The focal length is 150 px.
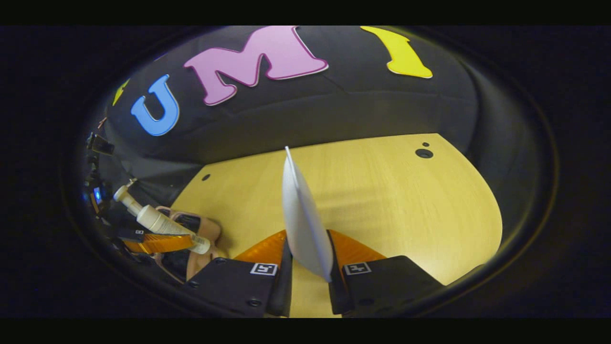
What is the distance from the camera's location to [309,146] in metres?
0.473

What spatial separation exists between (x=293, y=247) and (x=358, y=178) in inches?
10.44

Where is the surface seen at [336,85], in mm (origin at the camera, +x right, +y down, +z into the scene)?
(78, -283, 273)

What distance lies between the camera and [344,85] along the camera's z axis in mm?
270

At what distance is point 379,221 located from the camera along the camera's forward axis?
0.231 meters

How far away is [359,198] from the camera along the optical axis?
283mm

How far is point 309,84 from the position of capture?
276mm

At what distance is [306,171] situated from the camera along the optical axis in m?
0.388

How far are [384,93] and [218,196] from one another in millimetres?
632

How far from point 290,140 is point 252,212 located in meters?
0.290

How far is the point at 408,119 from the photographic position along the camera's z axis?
0.321 m

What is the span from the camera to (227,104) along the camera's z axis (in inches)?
11.87

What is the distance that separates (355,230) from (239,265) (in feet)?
0.704

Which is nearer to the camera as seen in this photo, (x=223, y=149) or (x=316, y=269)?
(x=316, y=269)

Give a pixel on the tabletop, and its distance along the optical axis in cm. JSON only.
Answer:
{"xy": [405, 200], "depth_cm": 24.1}

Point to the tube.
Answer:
[303, 224]

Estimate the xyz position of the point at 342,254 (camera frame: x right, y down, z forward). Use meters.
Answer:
(0.027, 0.060, 0.092)

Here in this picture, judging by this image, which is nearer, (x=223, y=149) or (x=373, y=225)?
(x=373, y=225)

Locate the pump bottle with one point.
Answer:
(162, 227)

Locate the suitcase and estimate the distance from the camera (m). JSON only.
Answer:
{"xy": [200, 231], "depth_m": 0.236}
